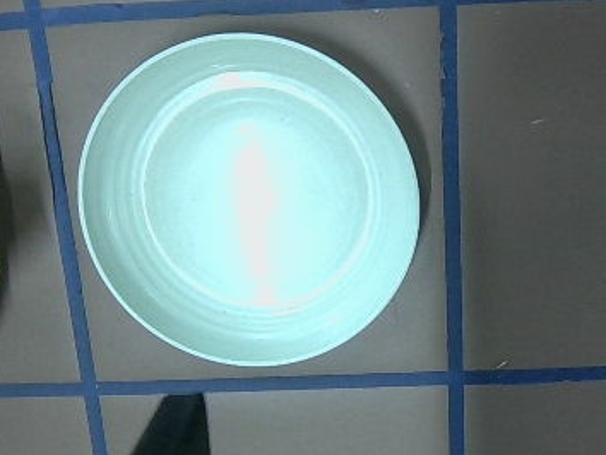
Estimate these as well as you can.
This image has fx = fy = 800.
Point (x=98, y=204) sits 48.3cm from the camera.
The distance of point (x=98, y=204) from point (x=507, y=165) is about 24.1cm.
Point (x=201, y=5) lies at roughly 46.4cm from the camera.
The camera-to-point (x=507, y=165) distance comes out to 46.5cm.
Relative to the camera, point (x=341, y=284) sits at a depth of 48.8cm.
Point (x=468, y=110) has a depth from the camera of 46.0cm.
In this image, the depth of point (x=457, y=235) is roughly 48.1cm.
